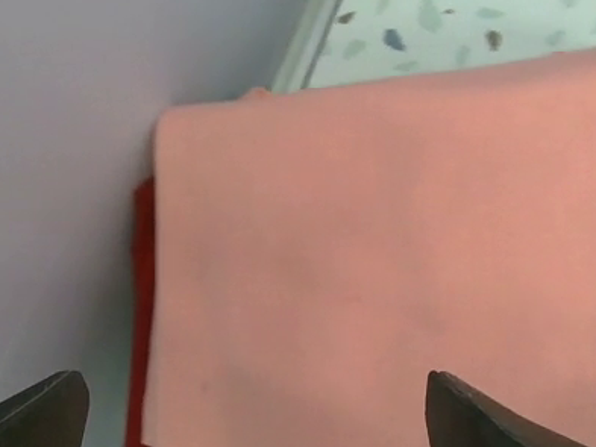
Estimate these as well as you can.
* **claw tip to the cloth near (507, 228) distance:** 137 mm
